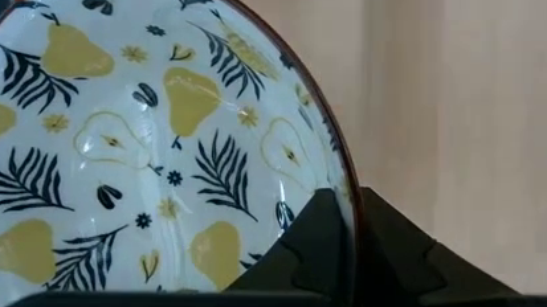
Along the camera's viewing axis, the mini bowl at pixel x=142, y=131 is 15.8 cm out.
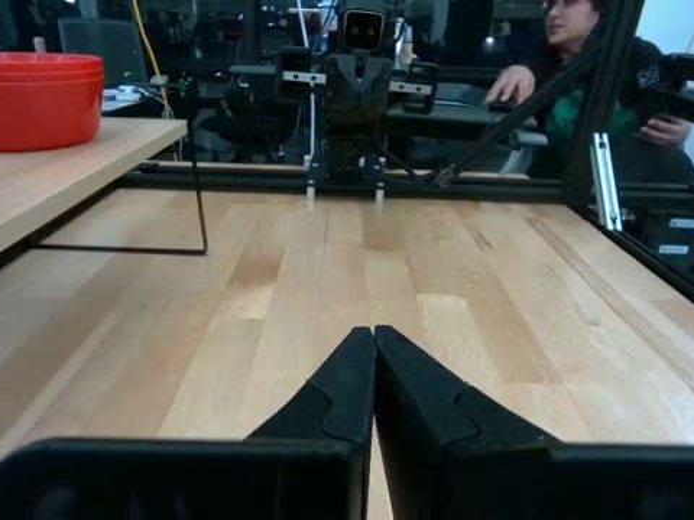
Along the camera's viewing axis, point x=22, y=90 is 30.0 cm out.
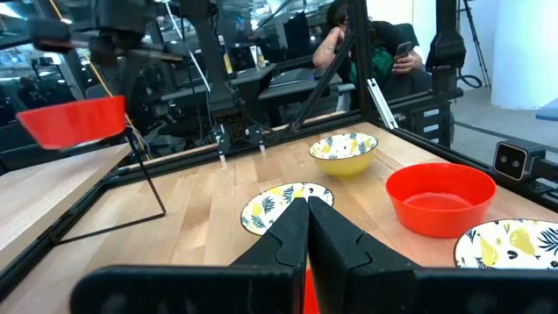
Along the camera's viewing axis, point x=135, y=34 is 38.3 cm out.
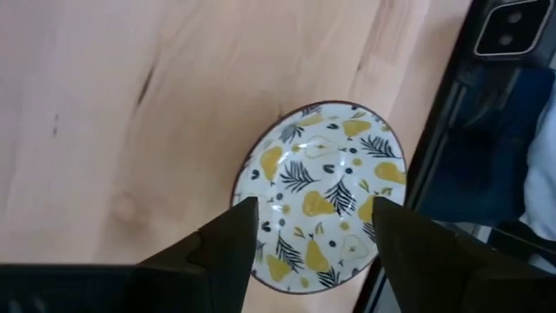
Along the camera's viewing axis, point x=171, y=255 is 6.0 cm out.
